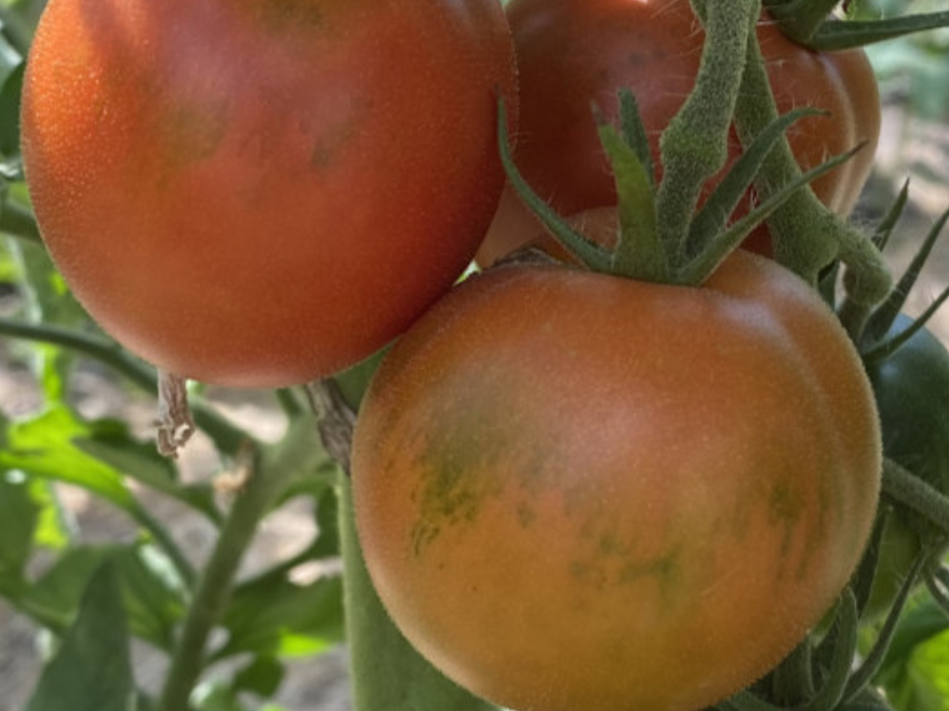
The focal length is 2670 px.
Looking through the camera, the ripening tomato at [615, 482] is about 324 millimetres away.
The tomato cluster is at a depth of 326 millimetres.
